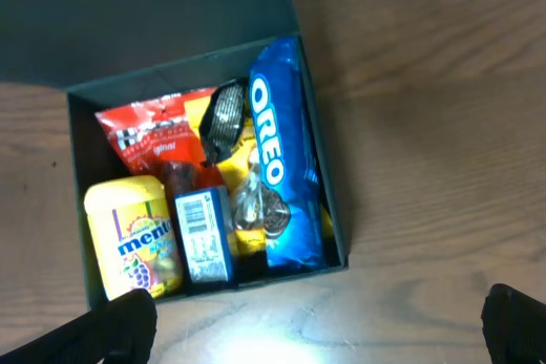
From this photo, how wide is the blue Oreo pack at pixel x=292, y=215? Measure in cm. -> 3.8 cm
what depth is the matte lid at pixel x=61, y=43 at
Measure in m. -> 0.210 m
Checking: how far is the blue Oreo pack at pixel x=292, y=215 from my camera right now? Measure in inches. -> 9.4 in
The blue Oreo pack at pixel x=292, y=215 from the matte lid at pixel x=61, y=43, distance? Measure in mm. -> 181 mm
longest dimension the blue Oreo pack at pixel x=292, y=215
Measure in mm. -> 167 mm
